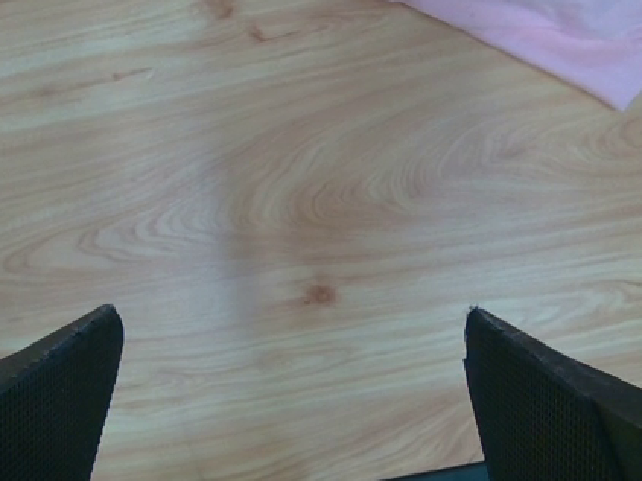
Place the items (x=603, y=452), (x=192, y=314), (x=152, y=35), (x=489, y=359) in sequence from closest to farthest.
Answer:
(x=603, y=452) < (x=489, y=359) < (x=152, y=35) < (x=192, y=314)

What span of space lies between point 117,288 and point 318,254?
0.11 metres

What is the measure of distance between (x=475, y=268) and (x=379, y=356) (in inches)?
2.83

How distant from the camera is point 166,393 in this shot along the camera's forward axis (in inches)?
13.00

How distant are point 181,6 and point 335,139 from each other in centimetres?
10.4

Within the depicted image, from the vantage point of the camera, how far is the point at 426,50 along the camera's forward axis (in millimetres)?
312

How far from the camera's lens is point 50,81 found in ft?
1.00

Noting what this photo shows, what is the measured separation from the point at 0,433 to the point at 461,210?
272 millimetres

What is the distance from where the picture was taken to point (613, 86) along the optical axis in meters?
0.32

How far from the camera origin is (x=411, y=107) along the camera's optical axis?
0.32m

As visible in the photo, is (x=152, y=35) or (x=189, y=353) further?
(x=189, y=353)

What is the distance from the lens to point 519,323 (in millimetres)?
335

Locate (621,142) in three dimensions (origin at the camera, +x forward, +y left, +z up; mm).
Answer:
(324, -161, 53)

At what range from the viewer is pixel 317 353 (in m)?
0.33

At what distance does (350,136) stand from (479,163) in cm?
7.1

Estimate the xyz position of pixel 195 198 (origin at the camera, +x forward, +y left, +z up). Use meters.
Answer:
(0.316, 0.067, 0.022)

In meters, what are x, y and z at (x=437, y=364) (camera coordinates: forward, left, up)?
(0.336, -0.065, -0.070)

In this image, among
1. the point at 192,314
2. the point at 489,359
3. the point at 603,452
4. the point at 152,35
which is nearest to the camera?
the point at 603,452

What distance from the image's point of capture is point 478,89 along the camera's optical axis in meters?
0.32

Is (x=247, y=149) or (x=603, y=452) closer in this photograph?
(x=603, y=452)

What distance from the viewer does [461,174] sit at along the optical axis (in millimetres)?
321

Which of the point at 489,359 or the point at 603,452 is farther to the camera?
the point at 489,359

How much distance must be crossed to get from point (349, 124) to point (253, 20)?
73 mm
